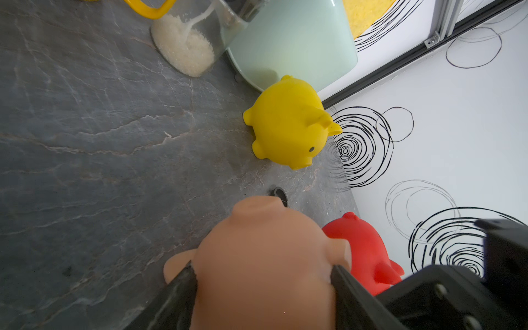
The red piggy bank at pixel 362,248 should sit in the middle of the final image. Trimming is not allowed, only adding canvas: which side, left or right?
right
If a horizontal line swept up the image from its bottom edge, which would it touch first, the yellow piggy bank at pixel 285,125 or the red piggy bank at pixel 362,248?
the red piggy bank
